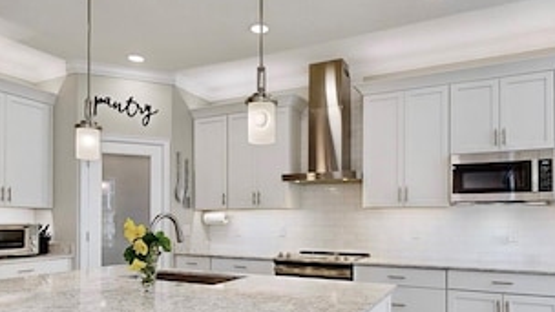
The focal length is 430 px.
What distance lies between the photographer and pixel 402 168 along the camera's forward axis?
3.92 metres

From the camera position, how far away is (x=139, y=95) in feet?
15.4

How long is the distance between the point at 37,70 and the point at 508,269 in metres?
4.81

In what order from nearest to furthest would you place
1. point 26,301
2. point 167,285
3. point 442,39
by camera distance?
1. point 26,301
2. point 167,285
3. point 442,39

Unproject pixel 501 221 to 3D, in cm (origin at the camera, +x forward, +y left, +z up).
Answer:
(369, -196, -59)

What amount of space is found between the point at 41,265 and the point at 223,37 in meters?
2.63

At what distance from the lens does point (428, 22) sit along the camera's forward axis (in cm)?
363

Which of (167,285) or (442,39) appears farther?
(442,39)

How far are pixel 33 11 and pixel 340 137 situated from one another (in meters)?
2.67

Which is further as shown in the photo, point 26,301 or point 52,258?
point 52,258

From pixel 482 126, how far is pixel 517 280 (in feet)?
4.18

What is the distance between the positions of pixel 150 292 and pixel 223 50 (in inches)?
98.7

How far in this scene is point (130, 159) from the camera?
460cm

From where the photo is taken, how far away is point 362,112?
172 inches

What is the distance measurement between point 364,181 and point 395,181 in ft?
0.95

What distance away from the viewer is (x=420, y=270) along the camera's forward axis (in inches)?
136

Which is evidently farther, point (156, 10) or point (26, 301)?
point (156, 10)

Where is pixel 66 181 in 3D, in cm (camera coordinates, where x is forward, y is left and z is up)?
(433, 209, -28)

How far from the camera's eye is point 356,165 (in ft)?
14.7

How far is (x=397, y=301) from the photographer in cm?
351

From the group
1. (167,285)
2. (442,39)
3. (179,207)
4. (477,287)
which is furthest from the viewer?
(179,207)

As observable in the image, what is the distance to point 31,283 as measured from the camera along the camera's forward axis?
2278mm

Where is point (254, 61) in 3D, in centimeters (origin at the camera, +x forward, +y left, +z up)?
(450, 22, 91)
